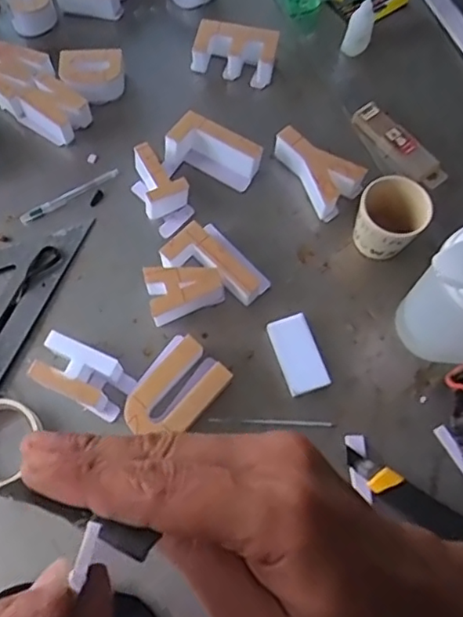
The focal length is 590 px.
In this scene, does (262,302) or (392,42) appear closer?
(262,302)

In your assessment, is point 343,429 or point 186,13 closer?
point 343,429

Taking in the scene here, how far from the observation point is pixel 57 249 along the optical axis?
0.71 meters

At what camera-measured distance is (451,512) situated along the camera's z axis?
63.4 cm

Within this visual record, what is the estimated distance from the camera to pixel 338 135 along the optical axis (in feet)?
2.69

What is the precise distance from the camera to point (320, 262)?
2.387 feet

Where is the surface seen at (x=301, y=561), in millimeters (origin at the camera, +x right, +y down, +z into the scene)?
(21, 78, 195)

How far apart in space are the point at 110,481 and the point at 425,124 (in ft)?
2.47

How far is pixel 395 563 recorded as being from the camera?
0.23 meters

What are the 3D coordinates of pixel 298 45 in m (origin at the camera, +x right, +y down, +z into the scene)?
(0.100, -0.395, 0.863)

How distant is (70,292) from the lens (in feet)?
2.32

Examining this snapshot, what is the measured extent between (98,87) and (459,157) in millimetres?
494

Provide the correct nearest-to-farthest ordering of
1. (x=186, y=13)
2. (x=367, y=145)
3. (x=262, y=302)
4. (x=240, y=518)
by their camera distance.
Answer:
(x=240, y=518) → (x=262, y=302) → (x=367, y=145) → (x=186, y=13)

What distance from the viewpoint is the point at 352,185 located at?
0.73 m

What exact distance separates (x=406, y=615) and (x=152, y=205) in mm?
565

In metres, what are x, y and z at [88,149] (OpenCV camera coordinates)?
(-0.195, -0.215, 0.775)

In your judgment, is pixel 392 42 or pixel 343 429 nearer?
pixel 343 429

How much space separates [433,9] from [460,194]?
1.026ft

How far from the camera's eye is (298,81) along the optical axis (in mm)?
828

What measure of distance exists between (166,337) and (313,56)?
0.49 meters

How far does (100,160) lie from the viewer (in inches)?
30.18

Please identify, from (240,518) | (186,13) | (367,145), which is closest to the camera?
(240,518)

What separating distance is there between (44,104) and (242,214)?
29.4 centimetres
